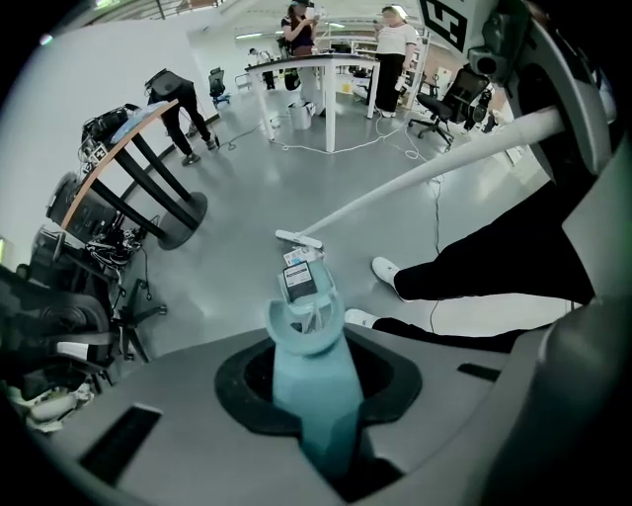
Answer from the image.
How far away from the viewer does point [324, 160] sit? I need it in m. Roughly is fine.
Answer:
1.12
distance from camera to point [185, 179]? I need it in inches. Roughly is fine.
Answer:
49
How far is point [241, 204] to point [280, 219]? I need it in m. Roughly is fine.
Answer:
0.36
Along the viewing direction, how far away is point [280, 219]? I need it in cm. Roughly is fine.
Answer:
91
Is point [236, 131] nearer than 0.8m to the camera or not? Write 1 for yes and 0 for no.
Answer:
0
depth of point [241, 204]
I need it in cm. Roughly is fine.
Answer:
99
